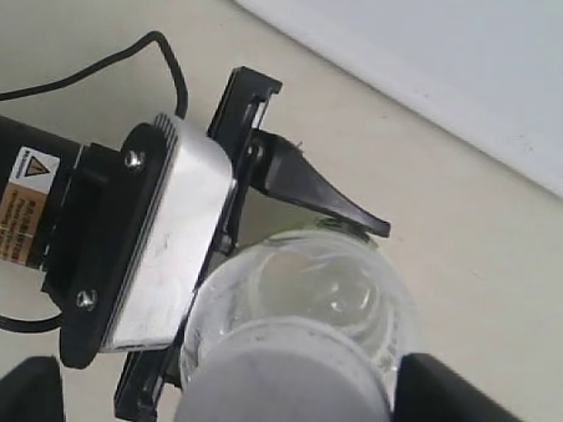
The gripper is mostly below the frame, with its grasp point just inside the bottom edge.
### Project the fingertip-to-white tray located at (501, 47) vector onto the approach axis: how long is it (millimeters)? Roughly is fine.
About 218mm, forward only.

### Estimate how far the white tray located at (501, 47) sits to the left or right of the gripper tips. Give it in millimeters. Roughly is fine.
139mm right or so.

### Up or down in my own frame, to aim at the white tray located at (501, 47)?
Camera frame says up.

